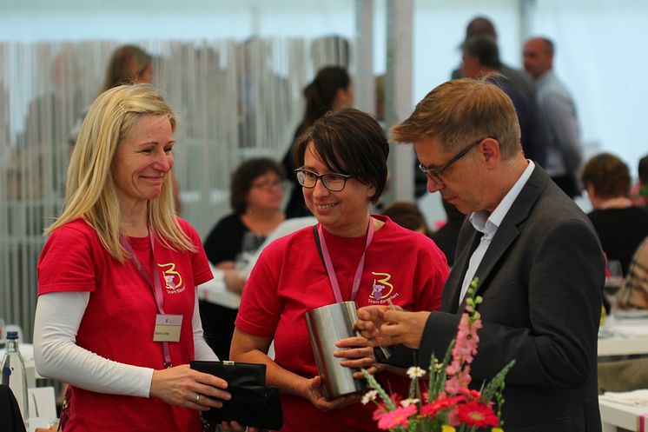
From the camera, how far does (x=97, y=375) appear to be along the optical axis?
3.62 m

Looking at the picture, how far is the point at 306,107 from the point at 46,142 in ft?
5.47

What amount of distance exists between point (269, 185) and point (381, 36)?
6.61 ft

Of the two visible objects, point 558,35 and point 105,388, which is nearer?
point 105,388

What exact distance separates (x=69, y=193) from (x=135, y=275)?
0.92 feet

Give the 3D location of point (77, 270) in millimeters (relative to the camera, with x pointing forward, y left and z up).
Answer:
(3626, 568, -126)

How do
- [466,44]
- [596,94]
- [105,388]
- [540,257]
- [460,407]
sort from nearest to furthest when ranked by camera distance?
[460,407] → [540,257] → [105,388] → [466,44] → [596,94]

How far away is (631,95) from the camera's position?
1249cm

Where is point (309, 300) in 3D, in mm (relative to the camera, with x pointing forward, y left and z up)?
(3873, 35, -207)

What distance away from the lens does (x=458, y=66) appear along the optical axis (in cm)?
1106

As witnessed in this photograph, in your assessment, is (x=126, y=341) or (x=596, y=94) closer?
(x=126, y=341)

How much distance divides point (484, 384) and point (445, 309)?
42 centimetres

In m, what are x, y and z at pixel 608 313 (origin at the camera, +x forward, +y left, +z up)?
(7.74, -1.40, -0.48)

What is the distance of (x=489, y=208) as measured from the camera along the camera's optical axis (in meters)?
3.35

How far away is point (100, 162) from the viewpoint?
12.4ft

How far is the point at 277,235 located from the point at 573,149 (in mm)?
3504

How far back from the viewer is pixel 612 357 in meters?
7.58

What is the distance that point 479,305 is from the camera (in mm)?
3269

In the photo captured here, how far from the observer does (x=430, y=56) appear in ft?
38.5

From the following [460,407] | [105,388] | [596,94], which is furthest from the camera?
[596,94]

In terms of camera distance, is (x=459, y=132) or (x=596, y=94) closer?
(x=459, y=132)

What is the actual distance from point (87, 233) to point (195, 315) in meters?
0.57

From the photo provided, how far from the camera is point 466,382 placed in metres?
2.66
